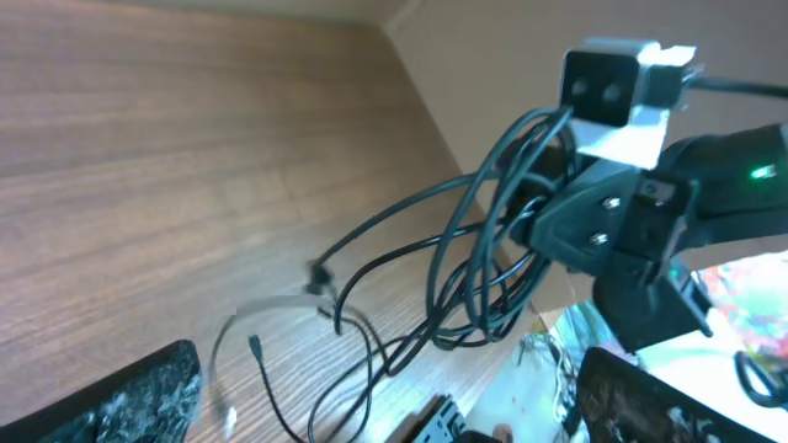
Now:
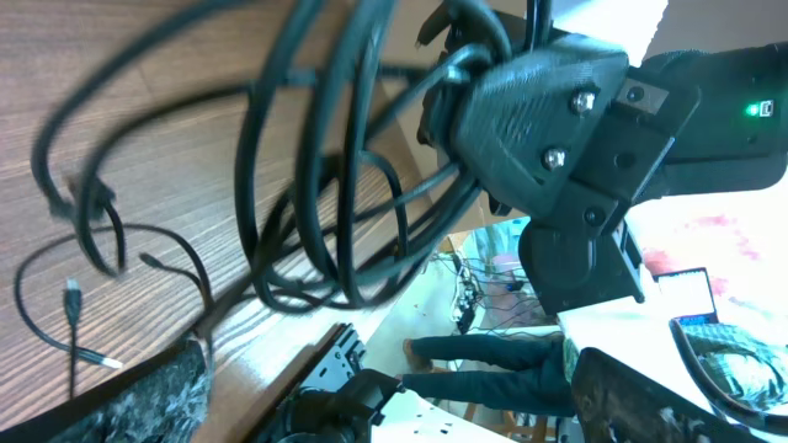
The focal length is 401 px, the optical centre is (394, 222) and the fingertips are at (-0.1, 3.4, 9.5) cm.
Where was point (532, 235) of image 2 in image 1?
[600, 288]
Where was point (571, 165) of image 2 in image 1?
[613, 240]
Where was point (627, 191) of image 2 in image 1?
[655, 253]
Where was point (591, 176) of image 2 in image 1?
[628, 245]
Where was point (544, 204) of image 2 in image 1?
[597, 268]
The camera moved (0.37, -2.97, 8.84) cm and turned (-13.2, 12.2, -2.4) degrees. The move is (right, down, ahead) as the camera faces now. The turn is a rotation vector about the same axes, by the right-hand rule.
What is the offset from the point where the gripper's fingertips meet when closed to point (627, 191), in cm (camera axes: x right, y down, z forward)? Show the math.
Same point in image 1: (655, 253)
Lens distortion: small
Without the rotation = (655, 253) rotated by (13.2, -12.2, 2.4) degrees = (548, 170)
Parallax in x = 548 - 627 = -79 px
Pixels from centre = 548 - 394 = 154 px
Depth = (focal length * move right - pixels from centre * move ahead) / parallax = (401 * 0.37 - 154 * 8.84) / (-79) = (148.37 - 1361.36) / (-79) = -1212.99 / (-79) = 15.4 cm
Right of the camera = (x - centre x) * depth / focal length = (627 - 394) * 15.4 / 401 = 8.9 cm
Down from the camera = (y - centre y) * depth / focal length = (191 - 222) * 15.4 / 401 = -1.2 cm
Offset = (right, down, depth) - fingertips = (8.9, -1.2, 15.4) - (-0.1, 3.4, 9.5) = (9.0, -4.6, 5.9) cm
Between the fingers? no
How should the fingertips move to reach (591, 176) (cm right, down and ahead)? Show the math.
Same point in image 1: (628, 245)
Lens distortion: small
Without the rotation = (628, 245) rotated by (13.2, -12.2, 2.4) degrees = (527, 161)
Parallax in x = 527 - 591 = -64 px
Pixels from centre = 527 - 394 = 133 px
Depth = (focal length * move right - pixels from centre * move ahead) / parallax = (401 * 0.37 - 133 * 8.84) / (-64) = (148.37 - 1175.72) / (-64) = -1027.35 / (-64) = 16.1 cm
Right of the camera = (x - centre x) * depth / focal length = (591 - 394) * 16.1 / 401 = 7.9 cm
Down from the camera = (y - centre y) * depth / focal length = (176 - 222) * 16.1 / 401 = -1.8 cm
Offset = (right, down, depth) - fingertips = (7.9, -1.8, 16.1) - (-0.1, 3.4, 9.5) = (8.0, -5.2, 6.6) cm
Between the fingers? no
